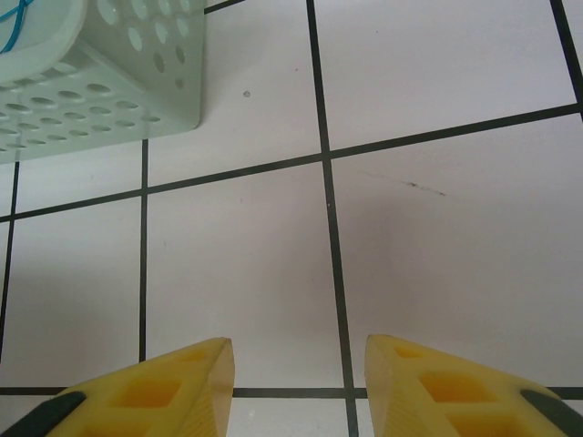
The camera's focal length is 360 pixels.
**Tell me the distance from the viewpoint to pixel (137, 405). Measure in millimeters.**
69

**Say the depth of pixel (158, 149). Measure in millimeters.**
194

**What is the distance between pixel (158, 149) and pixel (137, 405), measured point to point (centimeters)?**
15.1

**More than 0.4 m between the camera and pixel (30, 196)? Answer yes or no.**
No

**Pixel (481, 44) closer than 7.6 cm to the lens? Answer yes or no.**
No

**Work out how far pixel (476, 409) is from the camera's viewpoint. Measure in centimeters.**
5.8

